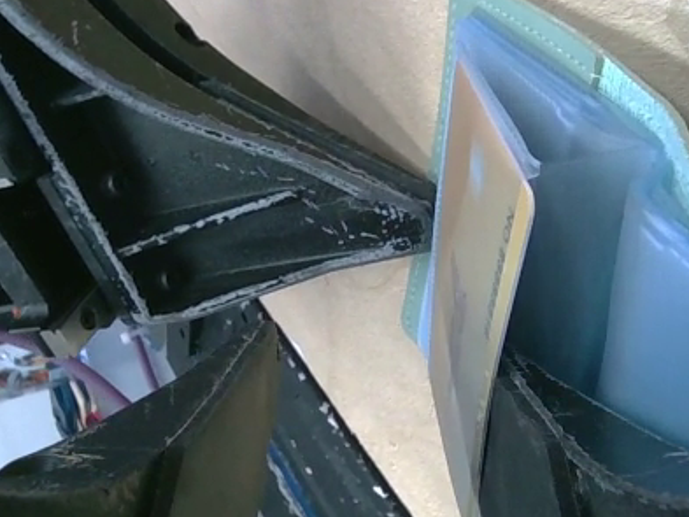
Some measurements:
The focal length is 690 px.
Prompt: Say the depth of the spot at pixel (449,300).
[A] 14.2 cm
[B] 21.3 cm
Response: A

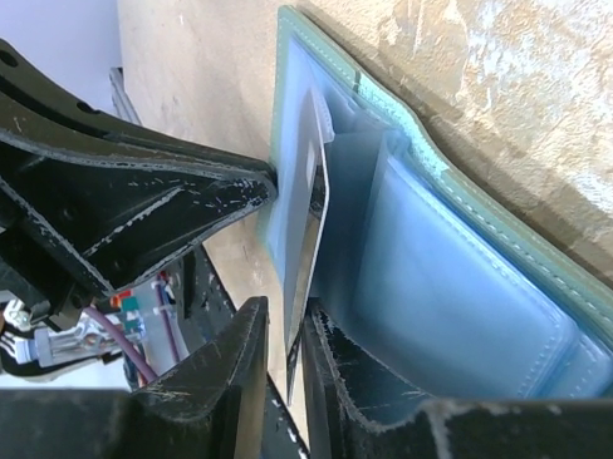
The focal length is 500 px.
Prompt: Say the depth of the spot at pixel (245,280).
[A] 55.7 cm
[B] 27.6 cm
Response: B

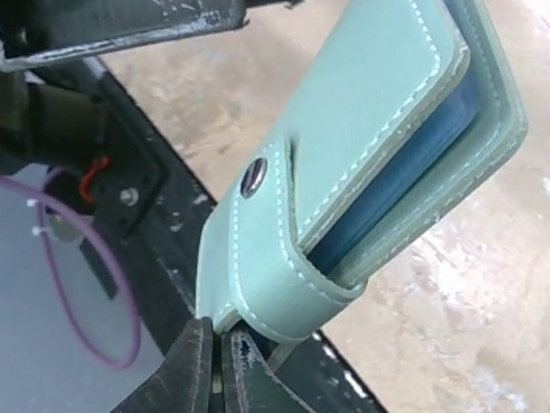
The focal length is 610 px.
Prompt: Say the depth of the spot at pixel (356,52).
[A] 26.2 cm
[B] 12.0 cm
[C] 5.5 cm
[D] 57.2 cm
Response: B

